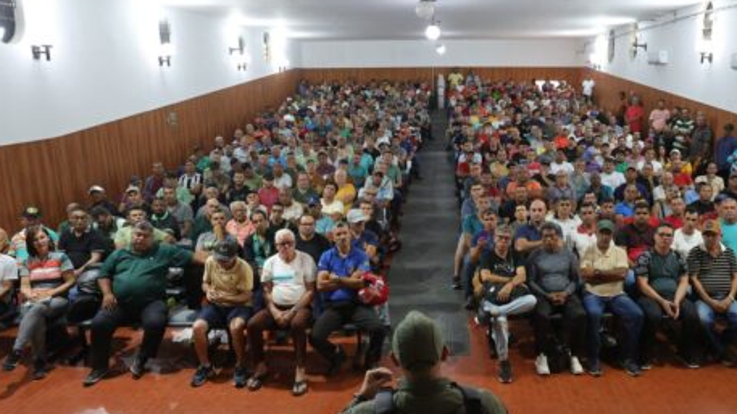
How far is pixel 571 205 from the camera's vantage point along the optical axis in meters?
6.19

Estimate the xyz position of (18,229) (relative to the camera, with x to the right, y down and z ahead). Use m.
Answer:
(-4.36, 0.30, 8.03)

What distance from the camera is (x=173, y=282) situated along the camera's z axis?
19.2 ft

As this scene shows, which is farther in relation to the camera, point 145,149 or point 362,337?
point 145,149

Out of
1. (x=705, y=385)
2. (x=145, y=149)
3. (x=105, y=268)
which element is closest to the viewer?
(x=705, y=385)

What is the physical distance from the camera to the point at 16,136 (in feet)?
26.7

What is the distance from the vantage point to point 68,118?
366 inches

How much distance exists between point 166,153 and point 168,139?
1.06 feet

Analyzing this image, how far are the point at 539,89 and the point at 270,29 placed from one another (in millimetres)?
10492

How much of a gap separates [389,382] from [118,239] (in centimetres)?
508

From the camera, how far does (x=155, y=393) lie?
490cm

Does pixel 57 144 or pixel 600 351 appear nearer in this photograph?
pixel 600 351

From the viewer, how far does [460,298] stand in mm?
6464

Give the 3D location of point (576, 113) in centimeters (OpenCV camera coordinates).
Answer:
(589, -263, 1651)

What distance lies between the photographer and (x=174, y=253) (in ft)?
18.3

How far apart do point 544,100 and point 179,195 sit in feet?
44.8

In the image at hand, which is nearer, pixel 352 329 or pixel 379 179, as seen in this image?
pixel 352 329

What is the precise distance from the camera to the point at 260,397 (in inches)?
187

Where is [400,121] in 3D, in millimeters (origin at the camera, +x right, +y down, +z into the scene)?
(839, -2103, 14936)

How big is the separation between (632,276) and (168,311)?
413cm

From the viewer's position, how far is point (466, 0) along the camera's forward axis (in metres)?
11.8

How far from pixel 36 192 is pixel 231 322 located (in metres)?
4.78

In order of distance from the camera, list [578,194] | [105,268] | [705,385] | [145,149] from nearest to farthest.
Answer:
[705,385] < [105,268] < [578,194] < [145,149]
